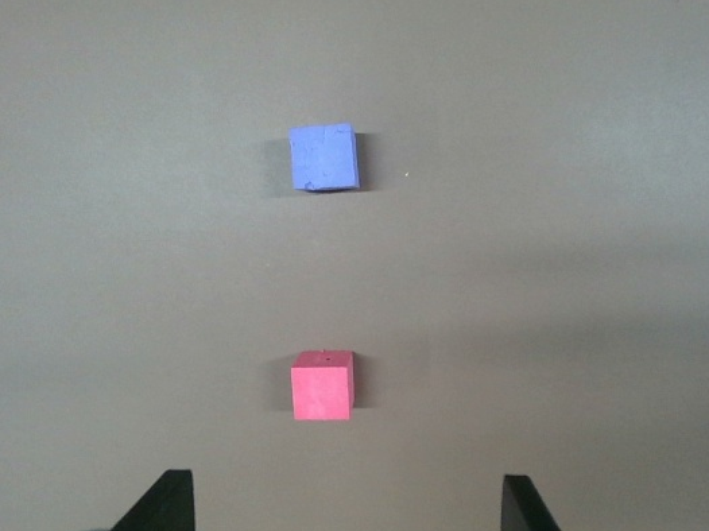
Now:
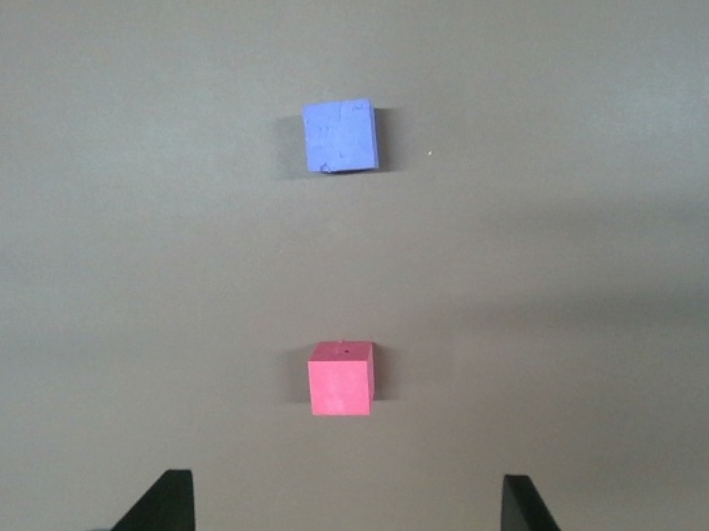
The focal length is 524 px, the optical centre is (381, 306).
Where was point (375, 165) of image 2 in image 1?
[356, 184]
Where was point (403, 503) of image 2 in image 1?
[383, 509]
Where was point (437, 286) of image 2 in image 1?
[414, 298]
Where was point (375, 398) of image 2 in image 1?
[355, 405]
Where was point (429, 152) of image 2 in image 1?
[406, 173]
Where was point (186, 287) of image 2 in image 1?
[175, 299]
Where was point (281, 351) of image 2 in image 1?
[265, 360]
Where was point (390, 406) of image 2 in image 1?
[369, 413]
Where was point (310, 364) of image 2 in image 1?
[293, 371]
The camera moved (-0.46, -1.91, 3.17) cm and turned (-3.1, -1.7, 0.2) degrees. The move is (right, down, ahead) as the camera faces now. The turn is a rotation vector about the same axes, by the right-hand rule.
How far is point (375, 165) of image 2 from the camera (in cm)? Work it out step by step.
Same point in image 1: (356, 184)
Lens distortion: small
Without the rotation = (356, 184) rotated by (3.1, 1.7, -0.2) degrees = (371, 154)
Disparity in y = 154 − 165 = -11 px
Pixels from centre = 154 − 306 = -152 px
Depth = (focal length × move down − pixels from centre × move ahead) ÷ disparity = (524 × (-1.91) − (-152) × 3.17) ÷ (-11) = (-1000.84 − (-481.84)) ÷ (-11) = -519 ÷ (-11) = 47.2 cm
